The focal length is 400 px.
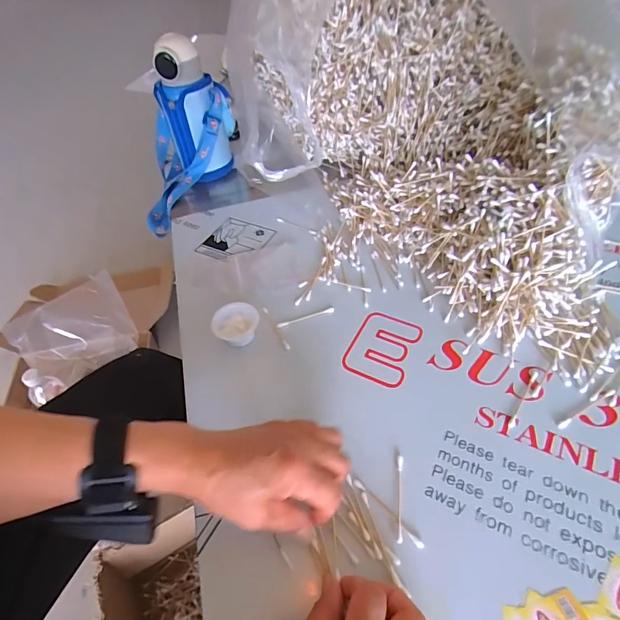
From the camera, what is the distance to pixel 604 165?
432mm

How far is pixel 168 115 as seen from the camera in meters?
0.661

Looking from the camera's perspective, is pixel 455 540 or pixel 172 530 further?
pixel 172 530

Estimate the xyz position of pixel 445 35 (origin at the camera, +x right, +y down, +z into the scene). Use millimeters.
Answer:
(198, -401, 587)

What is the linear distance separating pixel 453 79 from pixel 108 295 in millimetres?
928

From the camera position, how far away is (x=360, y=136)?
2.022 feet

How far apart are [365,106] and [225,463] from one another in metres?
0.563

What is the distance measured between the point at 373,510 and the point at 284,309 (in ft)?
0.827

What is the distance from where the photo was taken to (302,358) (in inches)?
17.75

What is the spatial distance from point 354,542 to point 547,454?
0.634 ft

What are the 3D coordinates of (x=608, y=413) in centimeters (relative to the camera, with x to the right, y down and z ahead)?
(28.5, 9.9, 37.9)

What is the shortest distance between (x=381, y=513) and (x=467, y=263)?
290 mm

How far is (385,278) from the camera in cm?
52.0

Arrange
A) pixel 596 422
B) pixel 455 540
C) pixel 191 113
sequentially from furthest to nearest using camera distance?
pixel 191 113
pixel 596 422
pixel 455 540

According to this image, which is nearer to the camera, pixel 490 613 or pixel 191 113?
pixel 490 613

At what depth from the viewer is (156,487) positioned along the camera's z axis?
27.8 cm

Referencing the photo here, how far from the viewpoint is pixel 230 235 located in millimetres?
610

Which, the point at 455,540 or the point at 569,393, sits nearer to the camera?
the point at 455,540

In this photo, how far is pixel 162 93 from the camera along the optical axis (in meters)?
0.638

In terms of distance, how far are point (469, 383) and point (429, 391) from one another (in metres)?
0.044

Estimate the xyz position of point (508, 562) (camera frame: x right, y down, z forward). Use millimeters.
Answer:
(156, 199, 309)

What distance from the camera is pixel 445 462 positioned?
0.361 meters

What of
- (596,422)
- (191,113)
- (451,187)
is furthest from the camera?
(191,113)
